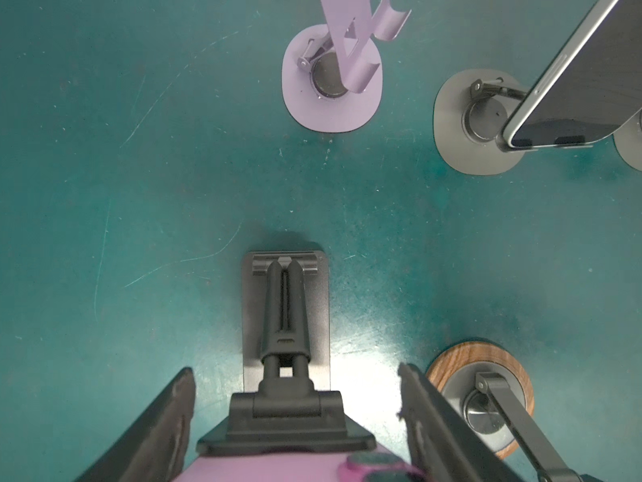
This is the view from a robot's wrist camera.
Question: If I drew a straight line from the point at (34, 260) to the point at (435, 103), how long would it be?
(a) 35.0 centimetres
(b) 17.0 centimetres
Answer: (a) 35.0 centimetres

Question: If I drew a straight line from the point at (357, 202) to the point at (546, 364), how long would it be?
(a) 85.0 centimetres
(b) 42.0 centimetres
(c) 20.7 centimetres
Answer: (c) 20.7 centimetres

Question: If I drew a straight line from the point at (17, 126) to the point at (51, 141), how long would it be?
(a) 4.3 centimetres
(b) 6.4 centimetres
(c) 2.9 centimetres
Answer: (c) 2.9 centimetres

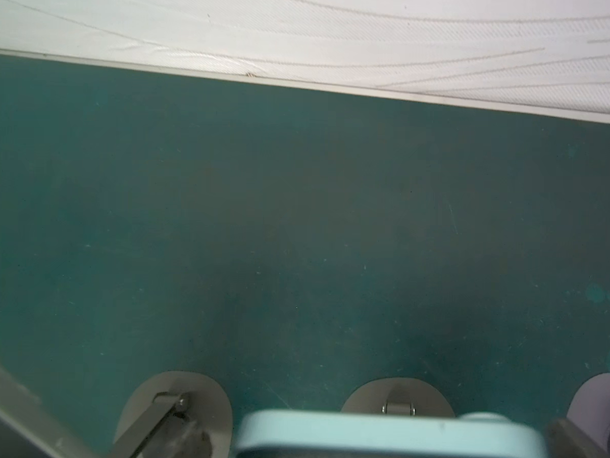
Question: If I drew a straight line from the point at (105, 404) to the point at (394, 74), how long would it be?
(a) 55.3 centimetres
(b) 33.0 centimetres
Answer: (b) 33.0 centimetres

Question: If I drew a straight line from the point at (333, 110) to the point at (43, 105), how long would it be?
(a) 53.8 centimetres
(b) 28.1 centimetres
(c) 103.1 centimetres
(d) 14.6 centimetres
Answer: (b) 28.1 centimetres

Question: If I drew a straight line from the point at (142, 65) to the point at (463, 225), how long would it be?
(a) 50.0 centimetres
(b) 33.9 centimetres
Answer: (b) 33.9 centimetres

